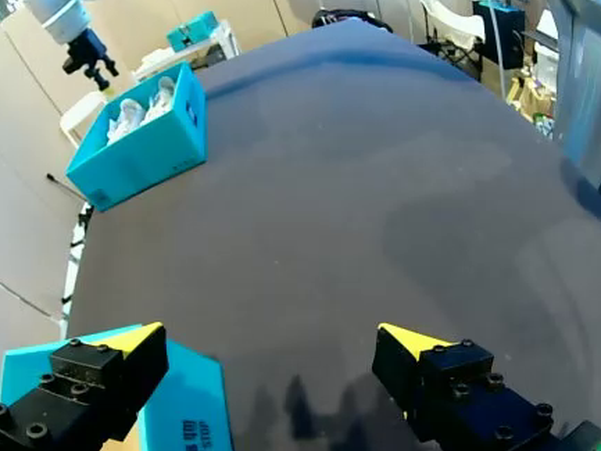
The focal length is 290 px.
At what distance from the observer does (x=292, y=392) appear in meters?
0.28

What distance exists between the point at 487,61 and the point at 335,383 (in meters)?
2.90

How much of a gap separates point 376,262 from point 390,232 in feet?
0.16

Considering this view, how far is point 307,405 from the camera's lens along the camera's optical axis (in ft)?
0.89

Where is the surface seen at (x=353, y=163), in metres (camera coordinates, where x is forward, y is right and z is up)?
(0.467, 0.087, 0.101)

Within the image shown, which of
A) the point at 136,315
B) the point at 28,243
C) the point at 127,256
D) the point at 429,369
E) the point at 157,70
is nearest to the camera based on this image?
the point at 429,369

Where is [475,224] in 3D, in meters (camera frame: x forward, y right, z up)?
(0.345, 0.235, 0.000)

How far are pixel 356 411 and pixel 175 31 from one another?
2195 millimetres

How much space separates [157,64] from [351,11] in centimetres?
141.1

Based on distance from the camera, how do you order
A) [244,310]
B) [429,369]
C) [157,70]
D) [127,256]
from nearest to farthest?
[429,369], [244,310], [127,256], [157,70]

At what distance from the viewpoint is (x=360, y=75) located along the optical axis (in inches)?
25.32

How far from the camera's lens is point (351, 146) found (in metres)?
0.49

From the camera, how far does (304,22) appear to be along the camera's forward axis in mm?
1999

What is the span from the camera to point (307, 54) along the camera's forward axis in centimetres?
80.9

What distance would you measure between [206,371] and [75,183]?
519 mm

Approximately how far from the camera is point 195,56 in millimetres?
1966

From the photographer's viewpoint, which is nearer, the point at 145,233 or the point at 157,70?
the point at 145,233

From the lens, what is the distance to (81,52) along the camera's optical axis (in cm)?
44.3

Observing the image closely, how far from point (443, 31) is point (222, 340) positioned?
2211 mm

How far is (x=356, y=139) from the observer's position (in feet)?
1.65

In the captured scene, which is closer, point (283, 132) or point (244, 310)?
point (244, 310)

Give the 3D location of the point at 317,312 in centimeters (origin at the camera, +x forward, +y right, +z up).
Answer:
(33.5, 2.1, -10.3)

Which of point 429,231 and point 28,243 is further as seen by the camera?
point 28,243
